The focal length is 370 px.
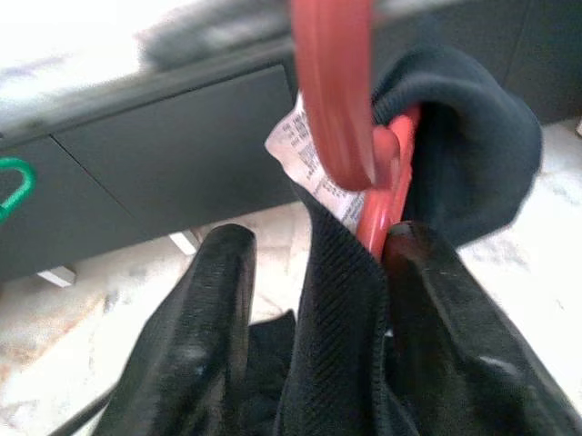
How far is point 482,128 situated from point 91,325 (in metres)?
1.047

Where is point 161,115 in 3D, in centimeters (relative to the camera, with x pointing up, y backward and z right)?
(14.7, -53.1, -19.2)

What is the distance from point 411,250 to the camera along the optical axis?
78 mm

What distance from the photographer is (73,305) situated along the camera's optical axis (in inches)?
38.14

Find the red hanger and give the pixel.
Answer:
(338, 101)

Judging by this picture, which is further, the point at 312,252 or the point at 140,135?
the point at 140,135

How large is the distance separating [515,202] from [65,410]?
102.9 centimetres

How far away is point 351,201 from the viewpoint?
3.41 inches

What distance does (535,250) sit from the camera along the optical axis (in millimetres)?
830

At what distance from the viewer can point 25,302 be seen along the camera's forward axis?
3.300 ft

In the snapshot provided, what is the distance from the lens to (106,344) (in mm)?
894

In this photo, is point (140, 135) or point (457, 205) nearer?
point (457, 205)

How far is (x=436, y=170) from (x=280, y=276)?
31.72 inches

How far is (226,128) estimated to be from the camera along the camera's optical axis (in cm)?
56.2

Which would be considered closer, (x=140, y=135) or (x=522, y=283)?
(x=140, y=135)

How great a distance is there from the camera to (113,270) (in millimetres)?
1005

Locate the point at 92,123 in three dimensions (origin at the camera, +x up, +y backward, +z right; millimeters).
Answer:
(135, -528, -291)
